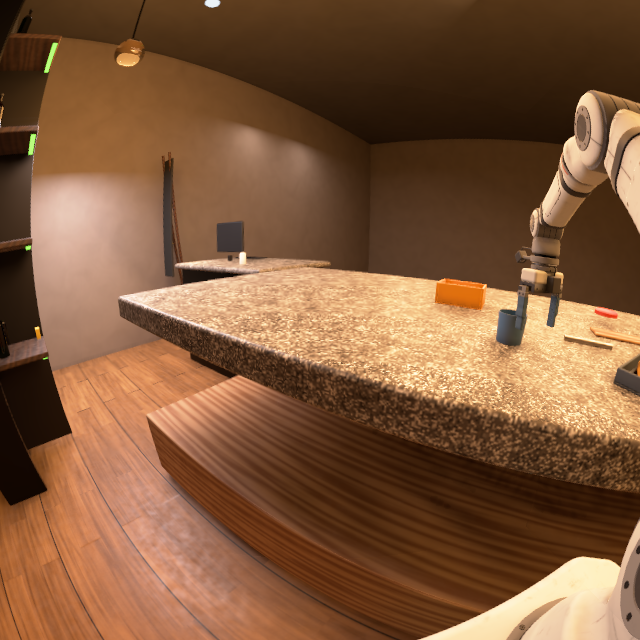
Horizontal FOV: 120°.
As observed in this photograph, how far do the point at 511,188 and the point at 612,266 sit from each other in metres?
3.048

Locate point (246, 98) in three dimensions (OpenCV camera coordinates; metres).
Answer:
(-1.200, -3.615, 3.957)

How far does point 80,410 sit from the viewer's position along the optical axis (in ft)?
6.309

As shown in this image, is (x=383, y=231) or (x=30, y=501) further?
(x=383, y=231)

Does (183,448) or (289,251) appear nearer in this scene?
(183,448)

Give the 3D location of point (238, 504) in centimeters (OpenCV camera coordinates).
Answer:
(-30.4, 68.7, 96.4)

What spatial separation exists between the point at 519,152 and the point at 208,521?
8209 mm

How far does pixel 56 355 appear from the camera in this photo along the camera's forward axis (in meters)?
2.527

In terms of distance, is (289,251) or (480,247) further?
(480,247)

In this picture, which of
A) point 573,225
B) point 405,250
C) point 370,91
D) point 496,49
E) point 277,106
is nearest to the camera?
point 496,49

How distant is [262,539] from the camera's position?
944 millimetres

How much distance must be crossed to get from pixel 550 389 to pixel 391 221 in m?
7.864

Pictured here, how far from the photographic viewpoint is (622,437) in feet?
0.839

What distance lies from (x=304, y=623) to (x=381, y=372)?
3.487 ft

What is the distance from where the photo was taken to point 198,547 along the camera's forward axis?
1029 mm

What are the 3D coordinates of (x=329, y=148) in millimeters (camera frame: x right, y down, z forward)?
(209, -3775, 5976)

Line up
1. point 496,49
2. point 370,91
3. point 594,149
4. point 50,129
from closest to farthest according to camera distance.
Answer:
point 594,149
point 50,129
point 496,49
point 370,91

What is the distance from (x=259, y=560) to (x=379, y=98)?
6.305 metres

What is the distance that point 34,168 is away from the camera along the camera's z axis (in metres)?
1.903

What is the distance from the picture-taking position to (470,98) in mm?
3866

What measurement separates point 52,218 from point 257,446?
10.650ft

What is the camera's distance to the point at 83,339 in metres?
2.806

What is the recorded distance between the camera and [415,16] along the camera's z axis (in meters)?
2.061
